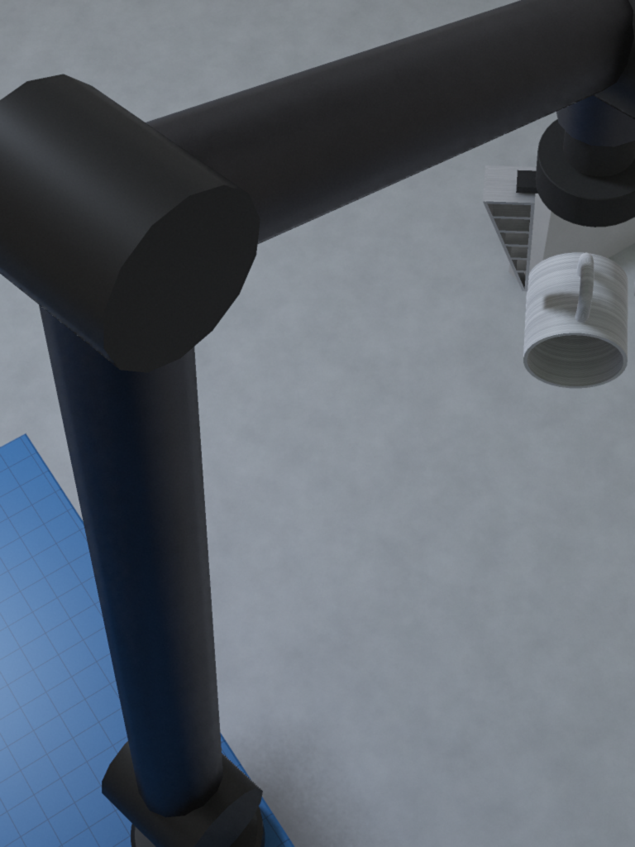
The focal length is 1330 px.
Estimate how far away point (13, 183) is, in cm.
48.6
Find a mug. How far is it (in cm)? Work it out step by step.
Position in the image: (576, 309)
Opposite edges: (575, 253), (575, 387)
Span in pixels = 387 - 253 = 134 px
Real span ≈ 10.9 cm
Distance = focal length * real span / span in pixels = 1330 * 10.9 / 134 = 108.2 cm
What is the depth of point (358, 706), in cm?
180.6
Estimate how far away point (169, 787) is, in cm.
90.0
